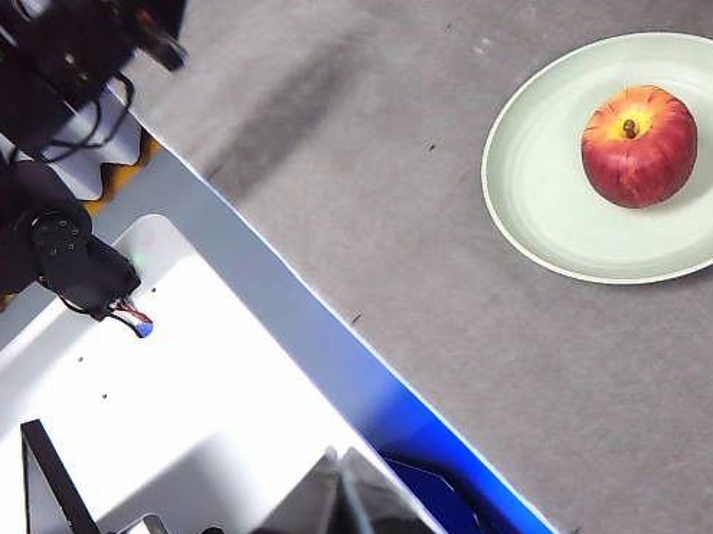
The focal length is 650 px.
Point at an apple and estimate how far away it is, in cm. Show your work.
Location: (638, 144)
Edge pixels: (599, 106), (681, 187)
Apparent span = sqrt((681 - 599)^2 + (187 - 106)^2) = 115 px
True span ≈ 7.4 cm
Depth = focal length * true span / apparent span = 650 * 7.4 / 115 = 41.8 cm
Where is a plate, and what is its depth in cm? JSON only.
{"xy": [546, 173], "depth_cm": 49.2}
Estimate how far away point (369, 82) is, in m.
0.583
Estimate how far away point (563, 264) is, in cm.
46.2
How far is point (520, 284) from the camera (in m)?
0.471
